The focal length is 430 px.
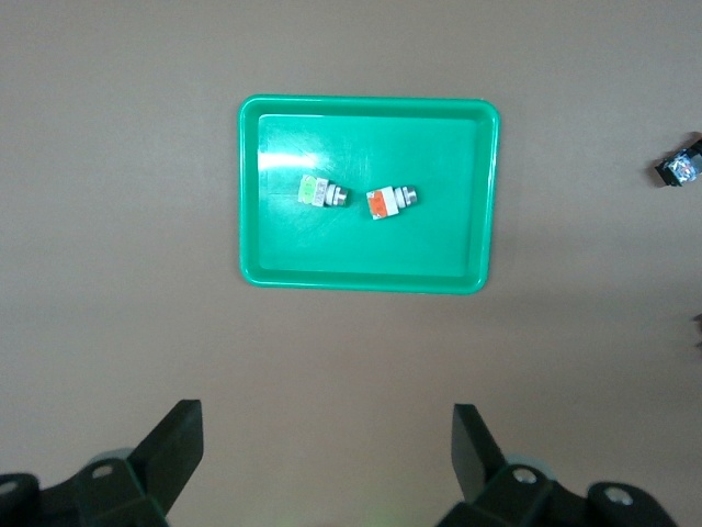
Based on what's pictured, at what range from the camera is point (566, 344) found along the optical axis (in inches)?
24.15

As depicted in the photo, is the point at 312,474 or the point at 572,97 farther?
the point at 312,474

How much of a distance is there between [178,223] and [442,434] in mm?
500

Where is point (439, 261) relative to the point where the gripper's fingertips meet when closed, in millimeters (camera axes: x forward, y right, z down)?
(434, 129, -71)

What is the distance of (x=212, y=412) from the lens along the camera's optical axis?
65.3 cm

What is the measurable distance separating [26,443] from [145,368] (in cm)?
24.2

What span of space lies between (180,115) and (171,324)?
11.73 inches

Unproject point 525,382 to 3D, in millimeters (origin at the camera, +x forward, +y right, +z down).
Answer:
(626, 253, 169)

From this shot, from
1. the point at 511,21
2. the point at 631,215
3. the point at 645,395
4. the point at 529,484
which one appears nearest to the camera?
the point at 529,484

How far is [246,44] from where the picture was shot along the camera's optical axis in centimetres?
55.7

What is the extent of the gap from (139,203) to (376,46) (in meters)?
0.390

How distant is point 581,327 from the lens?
608mm

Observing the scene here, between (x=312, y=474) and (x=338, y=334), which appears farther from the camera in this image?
(x=312, y=474)

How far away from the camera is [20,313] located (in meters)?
0.635

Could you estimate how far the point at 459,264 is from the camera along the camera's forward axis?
59.7 cm

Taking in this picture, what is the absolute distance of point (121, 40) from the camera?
1.839 ft

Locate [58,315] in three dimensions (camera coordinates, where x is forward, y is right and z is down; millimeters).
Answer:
(633, -445, 71)

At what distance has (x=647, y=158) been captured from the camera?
564 mm

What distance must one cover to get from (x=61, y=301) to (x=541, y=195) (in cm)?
70.9

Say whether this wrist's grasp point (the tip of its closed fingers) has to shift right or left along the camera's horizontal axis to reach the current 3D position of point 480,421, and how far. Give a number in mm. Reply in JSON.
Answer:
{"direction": "right", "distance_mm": 52}

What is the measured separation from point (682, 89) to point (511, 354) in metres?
0.414

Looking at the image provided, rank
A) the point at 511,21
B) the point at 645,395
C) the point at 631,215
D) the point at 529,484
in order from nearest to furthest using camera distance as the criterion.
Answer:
the point at 529,484 < the point at 511,21 < the point at 631,215 < the point at 645,395

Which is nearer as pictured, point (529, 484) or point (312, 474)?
point (529, 484)

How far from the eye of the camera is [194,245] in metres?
0.607

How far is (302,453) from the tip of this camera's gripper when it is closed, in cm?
55.0

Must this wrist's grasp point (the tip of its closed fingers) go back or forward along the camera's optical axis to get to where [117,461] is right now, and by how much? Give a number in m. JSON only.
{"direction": "back", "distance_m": 0.054}

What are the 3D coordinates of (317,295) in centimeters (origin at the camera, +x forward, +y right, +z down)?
(61.4, -5.3, 4.0)
